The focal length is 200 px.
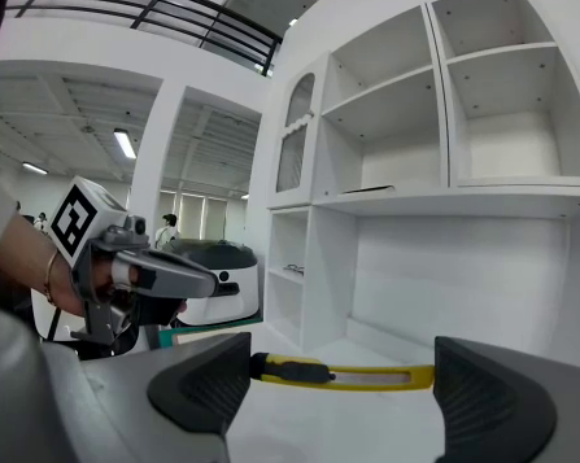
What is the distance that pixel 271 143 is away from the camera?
5.168ft

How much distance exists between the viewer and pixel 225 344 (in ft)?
0.236

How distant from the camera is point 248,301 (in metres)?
1.139

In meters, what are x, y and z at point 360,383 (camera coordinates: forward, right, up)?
(0.070, 0.028, -0.069)

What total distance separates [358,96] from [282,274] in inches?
25.86

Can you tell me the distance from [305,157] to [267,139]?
1.172m

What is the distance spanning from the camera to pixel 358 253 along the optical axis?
2.445 feet

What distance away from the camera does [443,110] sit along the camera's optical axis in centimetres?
29.1

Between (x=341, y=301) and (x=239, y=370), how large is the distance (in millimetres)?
710

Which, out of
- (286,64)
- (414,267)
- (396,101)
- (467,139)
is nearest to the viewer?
(467,139)

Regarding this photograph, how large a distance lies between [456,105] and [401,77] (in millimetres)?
166

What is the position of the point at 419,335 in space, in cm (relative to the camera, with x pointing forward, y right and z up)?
(48.9, 40.5, -34.2)

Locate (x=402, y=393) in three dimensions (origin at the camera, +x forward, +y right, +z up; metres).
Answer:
(0.352, 0.266, -0.424)

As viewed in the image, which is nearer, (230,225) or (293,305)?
(293,305)

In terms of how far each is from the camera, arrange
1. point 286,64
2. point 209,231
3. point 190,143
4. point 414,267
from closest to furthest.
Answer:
point 414,267 < point 286,64 < point 190,143 < point 209,231

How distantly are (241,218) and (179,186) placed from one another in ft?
6.734

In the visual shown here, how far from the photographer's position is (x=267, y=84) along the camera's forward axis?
192.1 centimetres

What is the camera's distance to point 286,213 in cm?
77.6

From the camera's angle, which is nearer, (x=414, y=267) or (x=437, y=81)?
(x=437, y=81)

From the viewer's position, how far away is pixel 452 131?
0.903ft

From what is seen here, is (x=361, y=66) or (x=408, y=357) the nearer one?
(x=408, y=357)

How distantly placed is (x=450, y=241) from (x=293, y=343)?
0.647 meters

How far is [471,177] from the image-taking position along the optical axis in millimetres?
391
